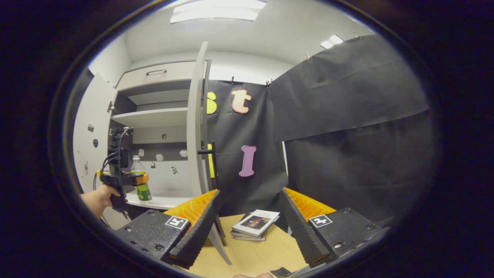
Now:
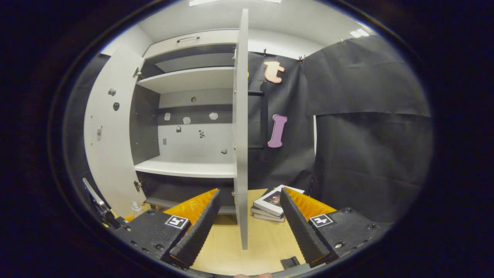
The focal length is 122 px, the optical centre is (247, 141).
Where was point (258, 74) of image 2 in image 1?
[226, 105]
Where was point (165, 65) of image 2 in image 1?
[137, 98]
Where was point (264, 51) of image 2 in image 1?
[232, 78]
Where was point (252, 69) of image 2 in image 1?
[220, 100]
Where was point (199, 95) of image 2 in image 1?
[169, 132]
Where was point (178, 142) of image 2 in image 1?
[154, 178]
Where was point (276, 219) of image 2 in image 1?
[256, 239]
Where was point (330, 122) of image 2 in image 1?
[298, 147]
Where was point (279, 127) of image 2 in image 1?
[249, 157]
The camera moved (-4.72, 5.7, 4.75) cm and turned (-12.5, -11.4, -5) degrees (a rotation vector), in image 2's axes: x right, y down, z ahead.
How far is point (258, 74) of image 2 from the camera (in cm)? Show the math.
Same point in image 1: (226, 105)
Lens distortion: too large to triangulate
Estimated depth ~ 88.8 cm
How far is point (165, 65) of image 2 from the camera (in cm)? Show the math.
Same point in image 1: (137, 98)
Lens distortion: too large to triangulate
Estimated depth ~ 43.0 cm
